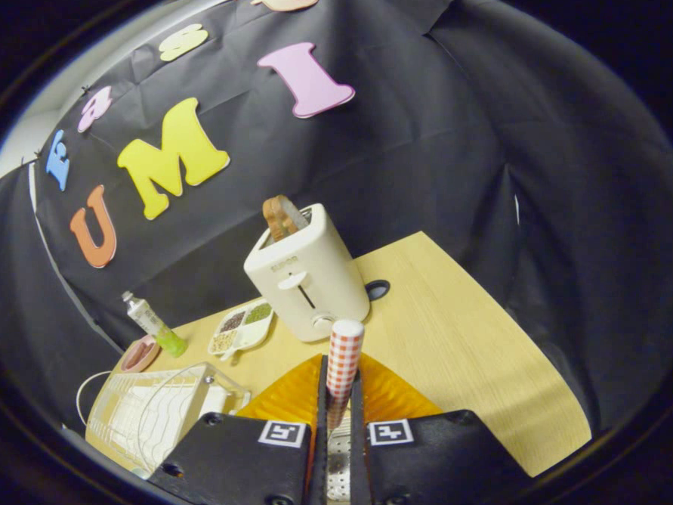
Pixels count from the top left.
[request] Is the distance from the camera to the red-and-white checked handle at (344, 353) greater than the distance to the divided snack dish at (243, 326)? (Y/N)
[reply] N.
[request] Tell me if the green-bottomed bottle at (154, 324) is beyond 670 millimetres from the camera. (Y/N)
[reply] N.
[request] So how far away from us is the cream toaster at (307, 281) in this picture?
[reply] 281 millimetres.
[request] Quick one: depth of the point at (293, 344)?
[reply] 360 millimetres.
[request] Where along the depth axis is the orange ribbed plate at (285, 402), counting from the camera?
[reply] 84 millimetres.
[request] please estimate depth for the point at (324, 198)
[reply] 595 millimetres.
